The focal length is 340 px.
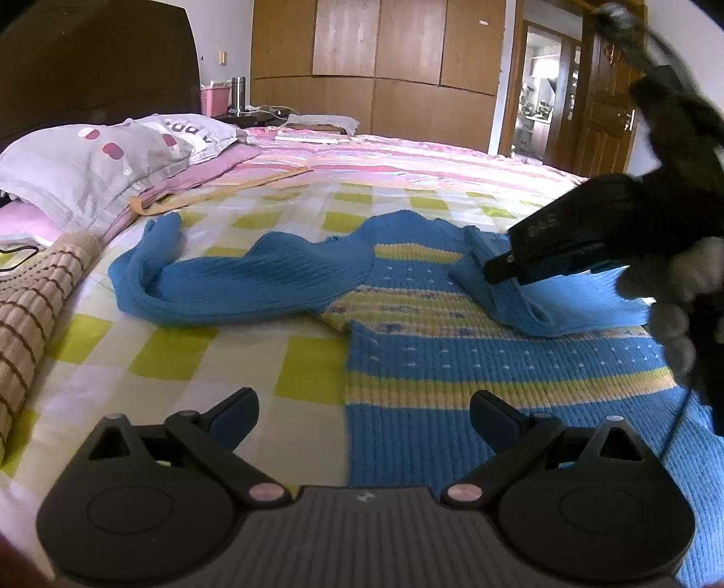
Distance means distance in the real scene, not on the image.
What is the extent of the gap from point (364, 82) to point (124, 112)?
5.404 ft

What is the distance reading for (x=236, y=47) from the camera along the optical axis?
4.963 feet

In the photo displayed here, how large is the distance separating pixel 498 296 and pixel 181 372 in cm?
24.2

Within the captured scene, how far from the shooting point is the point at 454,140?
6.839 ft

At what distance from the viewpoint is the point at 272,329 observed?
0.239 m

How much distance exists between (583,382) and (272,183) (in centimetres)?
58.3

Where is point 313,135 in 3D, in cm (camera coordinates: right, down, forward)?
(-18.0, -61.9, 105.4)

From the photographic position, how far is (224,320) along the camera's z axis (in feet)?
0.756

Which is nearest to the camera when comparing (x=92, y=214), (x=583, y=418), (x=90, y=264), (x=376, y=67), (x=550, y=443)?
(x=550, y=443)

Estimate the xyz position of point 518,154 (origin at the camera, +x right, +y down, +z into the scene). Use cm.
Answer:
(222.9, -230.8, 415.0)

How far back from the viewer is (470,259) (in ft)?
0.992

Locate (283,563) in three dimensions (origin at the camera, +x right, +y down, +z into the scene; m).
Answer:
(-0.013, 0.039, 0.041)

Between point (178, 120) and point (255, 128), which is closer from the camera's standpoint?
point (178, 120)

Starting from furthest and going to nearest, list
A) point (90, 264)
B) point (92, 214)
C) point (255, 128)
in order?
point (255, 128)
point (92, 214)
point (90, 264)

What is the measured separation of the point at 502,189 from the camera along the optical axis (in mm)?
658

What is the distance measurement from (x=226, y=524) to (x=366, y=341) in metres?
0.175

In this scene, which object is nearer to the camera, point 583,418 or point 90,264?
point 583,418

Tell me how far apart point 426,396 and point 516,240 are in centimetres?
10.5

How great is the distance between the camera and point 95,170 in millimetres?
328

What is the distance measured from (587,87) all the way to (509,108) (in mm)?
991

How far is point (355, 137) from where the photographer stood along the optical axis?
113.3 centimetres

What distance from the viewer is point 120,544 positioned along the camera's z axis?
0.116 feet

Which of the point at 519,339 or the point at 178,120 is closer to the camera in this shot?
the point at 519,339
